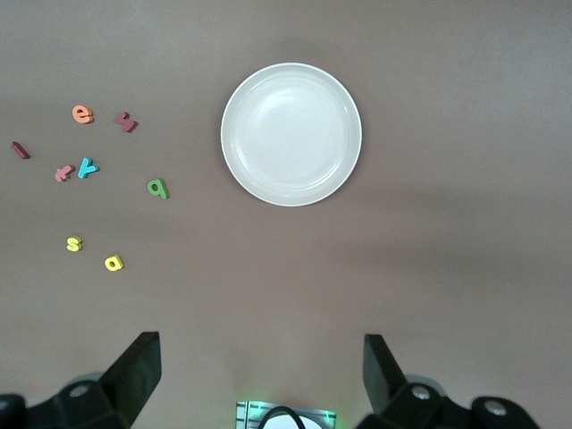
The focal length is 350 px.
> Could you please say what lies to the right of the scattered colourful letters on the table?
A round white plate
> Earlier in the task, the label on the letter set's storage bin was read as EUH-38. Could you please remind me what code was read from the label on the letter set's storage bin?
EUH-38
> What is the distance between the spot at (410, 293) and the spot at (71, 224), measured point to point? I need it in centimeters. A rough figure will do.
58 cm
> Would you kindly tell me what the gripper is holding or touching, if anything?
The gripper does not appear to be holding or touching anything.
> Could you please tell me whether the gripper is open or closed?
The gripper is open.
